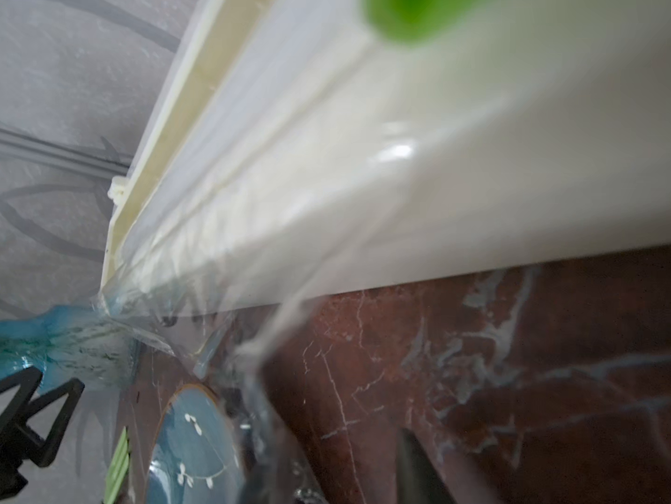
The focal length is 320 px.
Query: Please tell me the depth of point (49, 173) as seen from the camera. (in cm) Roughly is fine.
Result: Approximately 61 cm
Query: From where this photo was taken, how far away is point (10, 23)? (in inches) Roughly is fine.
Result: Approximately 14 in
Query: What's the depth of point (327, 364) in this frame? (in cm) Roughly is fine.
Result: Approximately 15 cm
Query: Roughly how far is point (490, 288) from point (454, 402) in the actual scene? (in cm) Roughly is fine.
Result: Approximately 4 cm
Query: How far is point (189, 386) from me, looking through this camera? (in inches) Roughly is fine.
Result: Approximately 8 in
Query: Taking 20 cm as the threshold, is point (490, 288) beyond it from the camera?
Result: No
